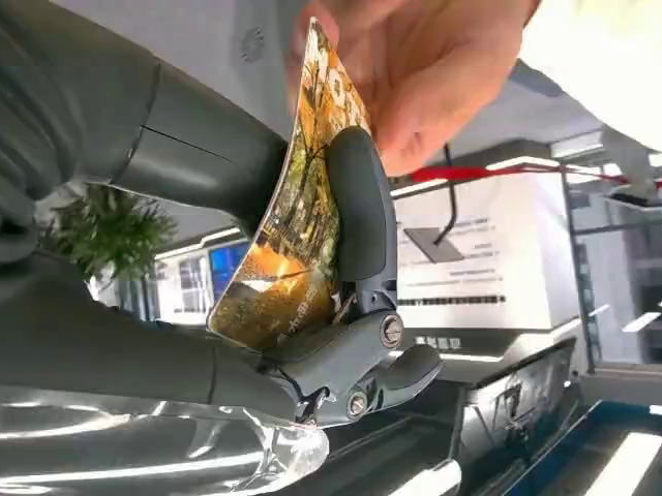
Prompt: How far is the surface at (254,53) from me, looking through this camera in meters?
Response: 1.204 meters

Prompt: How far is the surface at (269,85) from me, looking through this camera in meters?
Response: 1.191 meters

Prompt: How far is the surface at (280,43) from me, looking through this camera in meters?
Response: 1.156 meters

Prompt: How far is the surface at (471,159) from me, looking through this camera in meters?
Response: 4.599 meters

